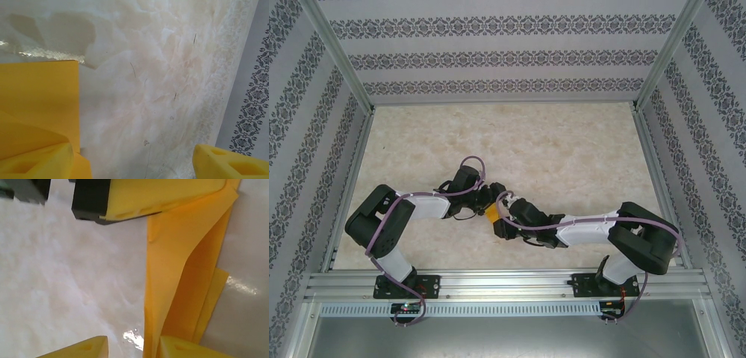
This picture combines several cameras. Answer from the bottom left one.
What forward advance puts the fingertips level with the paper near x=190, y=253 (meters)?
0.03 meters
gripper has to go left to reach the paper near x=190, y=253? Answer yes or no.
no
